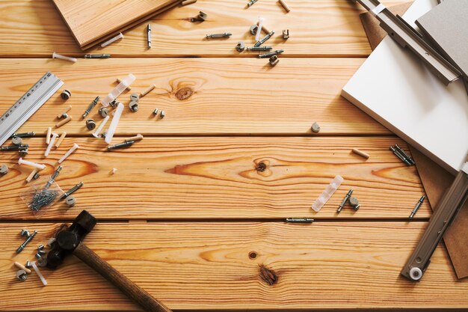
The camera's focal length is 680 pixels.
The distance between the lens and the white plastic dowel at (114, 123) is 1172mm.
Looking through the camera, the hammer head is about 1052mm away.
The camera's distance to the spot at (26, 129) comes out to 1168mm.
The spot at (321, 208) appears at a camera distance of 1124mm.
The spot at (73, 251) has a depth from the camera of 1059mm.
